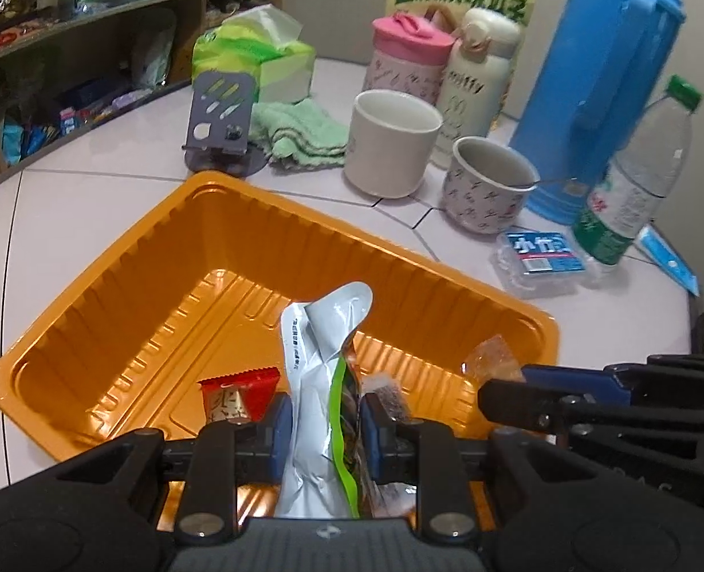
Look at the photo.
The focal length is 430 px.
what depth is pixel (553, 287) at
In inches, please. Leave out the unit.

14.6

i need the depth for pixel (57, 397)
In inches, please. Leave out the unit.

7.7

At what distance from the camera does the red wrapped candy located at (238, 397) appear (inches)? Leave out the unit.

8.8

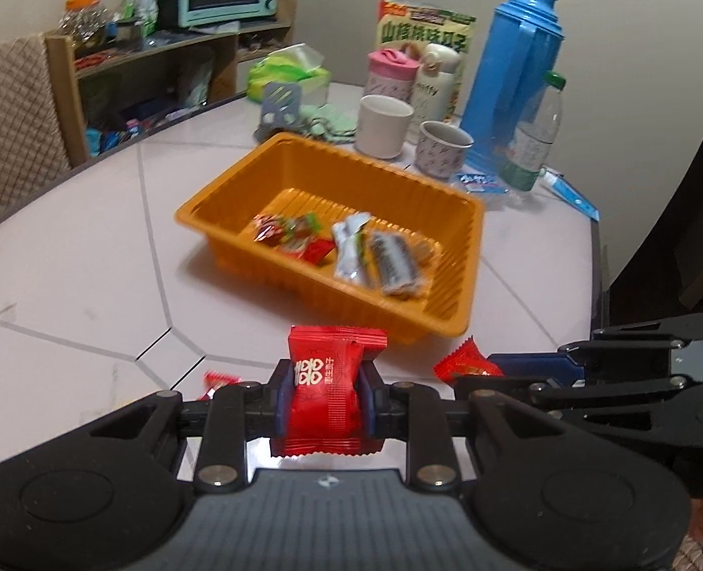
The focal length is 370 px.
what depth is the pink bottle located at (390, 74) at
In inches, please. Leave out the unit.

22.2

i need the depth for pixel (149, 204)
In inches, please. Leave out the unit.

16.4

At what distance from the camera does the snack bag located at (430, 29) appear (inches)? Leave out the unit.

23.4

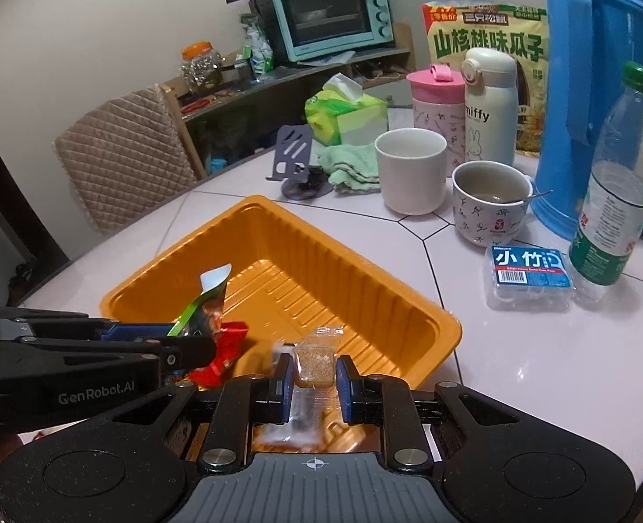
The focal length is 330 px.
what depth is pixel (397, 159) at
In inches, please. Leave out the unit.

12.9

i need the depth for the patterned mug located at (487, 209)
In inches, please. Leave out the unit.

10.9

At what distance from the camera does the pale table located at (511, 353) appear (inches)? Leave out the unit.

9.3

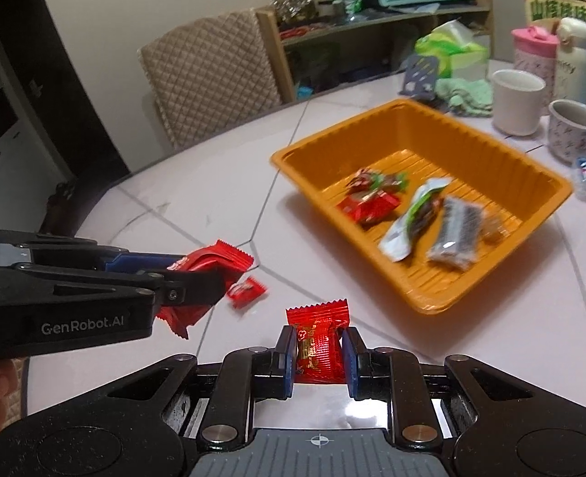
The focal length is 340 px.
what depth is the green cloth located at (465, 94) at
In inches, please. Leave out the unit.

18.7

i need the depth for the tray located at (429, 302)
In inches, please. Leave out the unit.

8.5

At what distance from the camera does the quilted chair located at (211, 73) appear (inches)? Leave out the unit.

42.8

